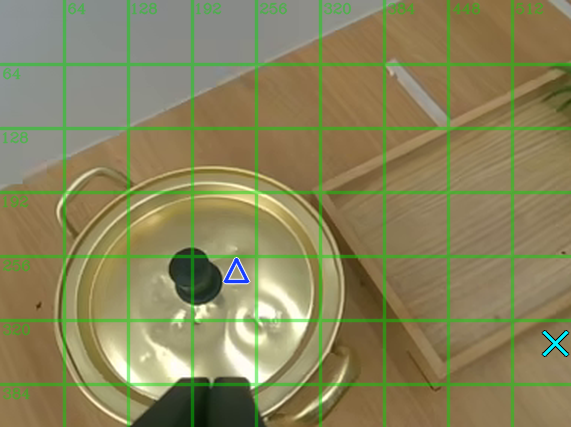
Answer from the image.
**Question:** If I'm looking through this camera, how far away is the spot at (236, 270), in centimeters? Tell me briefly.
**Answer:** The depth is 34.3 cm.

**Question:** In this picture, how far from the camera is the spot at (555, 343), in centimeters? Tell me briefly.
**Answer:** 38.2 cm from the camera.

